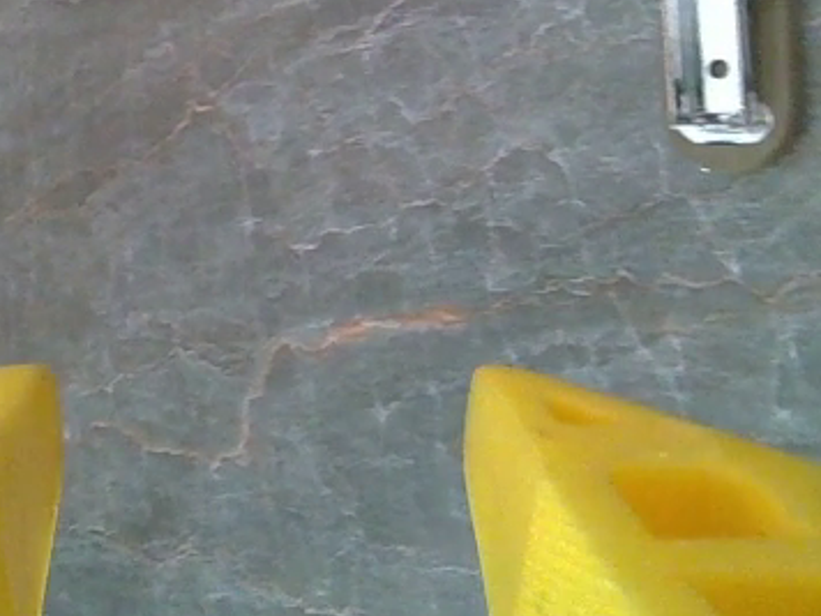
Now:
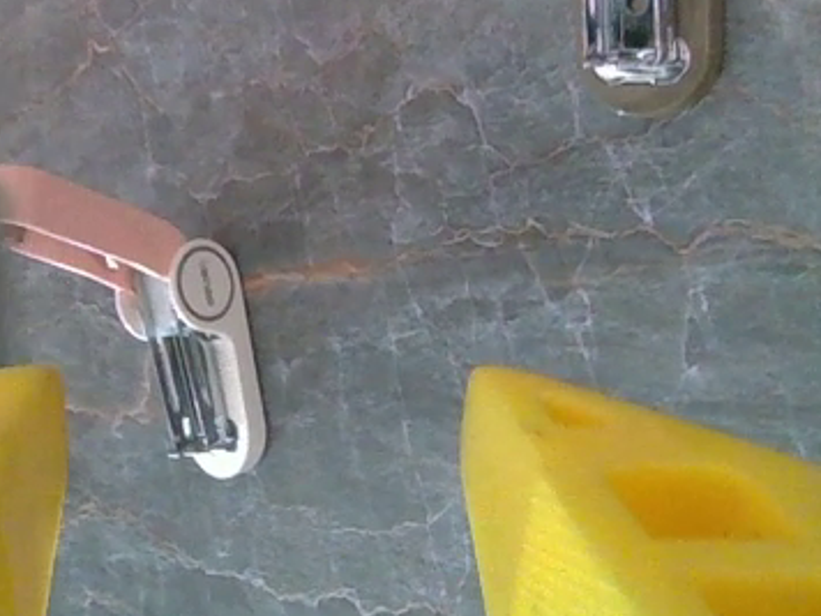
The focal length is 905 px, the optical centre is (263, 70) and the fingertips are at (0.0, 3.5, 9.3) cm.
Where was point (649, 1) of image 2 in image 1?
[731, 67]
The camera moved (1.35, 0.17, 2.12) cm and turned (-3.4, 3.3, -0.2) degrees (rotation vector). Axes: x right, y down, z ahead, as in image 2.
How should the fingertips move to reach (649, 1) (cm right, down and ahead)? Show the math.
In image 1: (731, 67)
Lens distortion: small, but there's too little parallax to triangulate reliably
Estimated depth ≈ 17.1 cm
Right of the camera = (x - centre x) * depth / focal length = (649 - 263) * 17.1 / 905 = 7.3 cm
Down from the camera = (y - centre y) * depth / focal length = (1 - 70) * 17.1 / 905 = -1.3 cm
From the fingertips = (right, down, depth) - fingertips = (7.3, -1.3, 17.1) - (0.0, 3.5, 9.3) = (7.3, -4.8, 7.8) cm
Would closing now pinch that exact spot? no
